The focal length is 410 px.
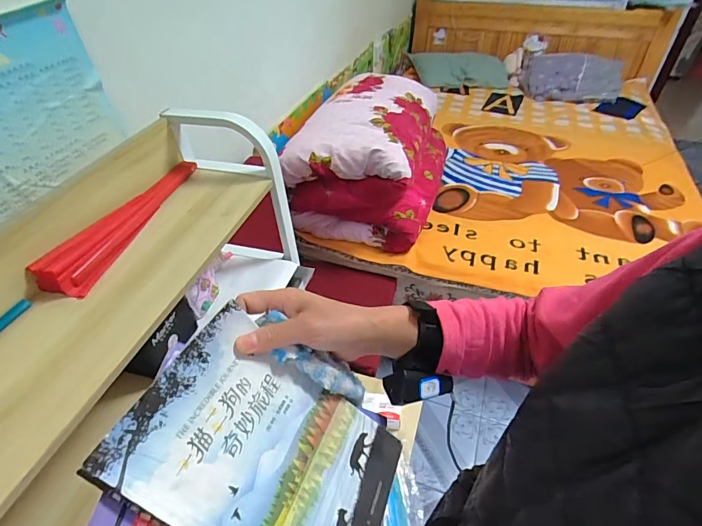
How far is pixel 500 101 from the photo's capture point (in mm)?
2438

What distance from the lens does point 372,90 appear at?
1502mm

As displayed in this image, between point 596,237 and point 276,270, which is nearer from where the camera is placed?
point 276,270

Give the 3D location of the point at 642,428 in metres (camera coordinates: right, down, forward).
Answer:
(0.146, 0.084, 0.205)

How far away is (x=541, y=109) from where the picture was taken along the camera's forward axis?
7.632 feet

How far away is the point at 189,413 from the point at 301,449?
0.093 meters

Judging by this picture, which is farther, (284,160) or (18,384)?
(284,160)

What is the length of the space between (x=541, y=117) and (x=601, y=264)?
1.247m

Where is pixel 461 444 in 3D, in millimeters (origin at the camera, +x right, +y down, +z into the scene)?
(407, 669, 1499)

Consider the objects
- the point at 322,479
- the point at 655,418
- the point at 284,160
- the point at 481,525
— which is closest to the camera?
the point at 655,418

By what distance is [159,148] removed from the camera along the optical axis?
0.723 m

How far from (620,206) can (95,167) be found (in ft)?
5.713

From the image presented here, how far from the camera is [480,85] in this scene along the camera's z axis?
260.2 cm

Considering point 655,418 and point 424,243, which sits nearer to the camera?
point 655,418

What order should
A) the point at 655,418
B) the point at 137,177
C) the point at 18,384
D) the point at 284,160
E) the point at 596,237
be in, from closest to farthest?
the point at 655,418 → the point at 18,384 → the point at 137,177 → the point at 284,160 → the point at 596,237

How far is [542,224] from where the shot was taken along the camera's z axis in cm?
151.3

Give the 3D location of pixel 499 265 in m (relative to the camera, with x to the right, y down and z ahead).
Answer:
(0.499, 0.007, 1.372)

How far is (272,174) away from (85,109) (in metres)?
0.367

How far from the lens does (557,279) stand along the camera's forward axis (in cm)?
131.4

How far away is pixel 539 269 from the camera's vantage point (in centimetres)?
134.0

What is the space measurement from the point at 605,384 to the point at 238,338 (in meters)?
0.257

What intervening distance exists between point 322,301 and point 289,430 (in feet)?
0.356

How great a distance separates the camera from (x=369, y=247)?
4.677 feet
